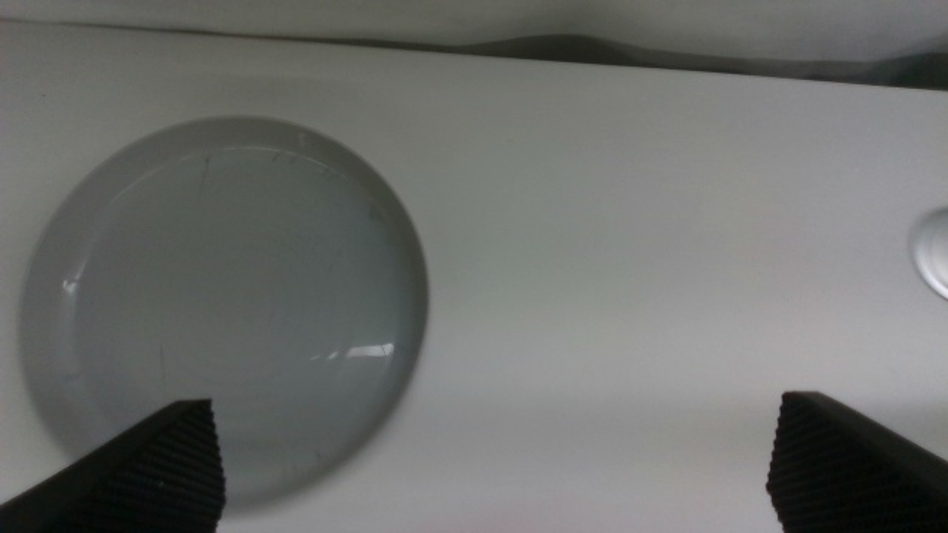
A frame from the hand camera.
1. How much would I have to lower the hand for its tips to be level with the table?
21 cm
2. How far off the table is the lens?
33 cm
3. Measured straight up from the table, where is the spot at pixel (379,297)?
0 cm
